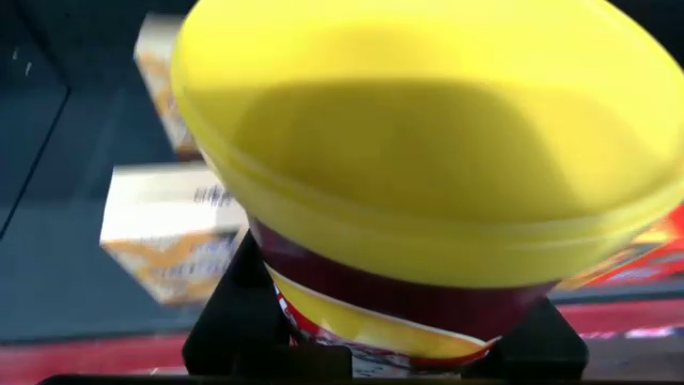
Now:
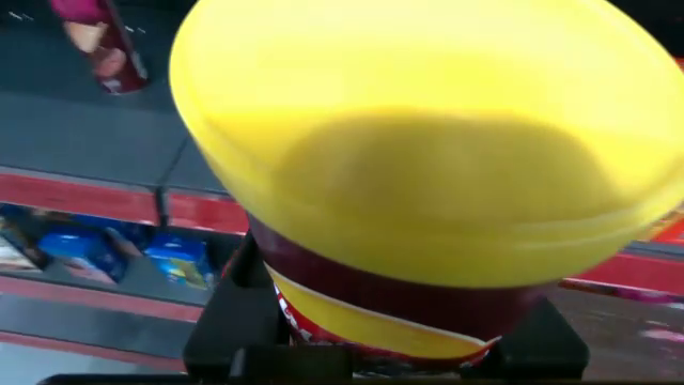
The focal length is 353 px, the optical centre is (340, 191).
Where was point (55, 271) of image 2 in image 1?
out of view
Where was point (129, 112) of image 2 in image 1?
out of view
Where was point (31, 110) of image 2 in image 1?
out of view
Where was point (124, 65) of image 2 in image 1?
out of view
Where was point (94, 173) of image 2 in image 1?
out of view
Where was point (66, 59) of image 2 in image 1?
out of view
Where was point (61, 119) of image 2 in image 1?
out of view
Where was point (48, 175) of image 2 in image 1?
out of view
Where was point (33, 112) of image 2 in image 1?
out of view
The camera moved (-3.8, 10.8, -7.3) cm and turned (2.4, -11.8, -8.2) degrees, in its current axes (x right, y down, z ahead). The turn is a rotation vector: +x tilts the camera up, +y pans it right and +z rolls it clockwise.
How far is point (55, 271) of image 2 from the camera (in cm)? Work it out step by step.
In image 1: out of view, so can't triangulate
Depth ~ 71.5 cm
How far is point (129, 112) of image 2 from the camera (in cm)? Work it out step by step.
In image 1: out of view, so can't triangulate
Depth ~ 42.9 cm
